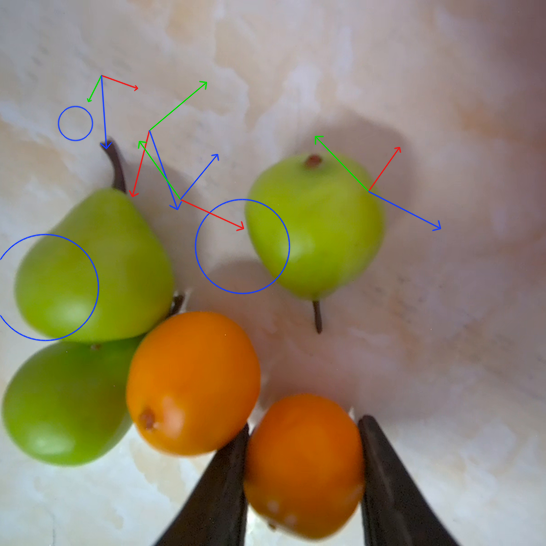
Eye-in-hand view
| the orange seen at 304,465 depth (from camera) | 73 mm. |
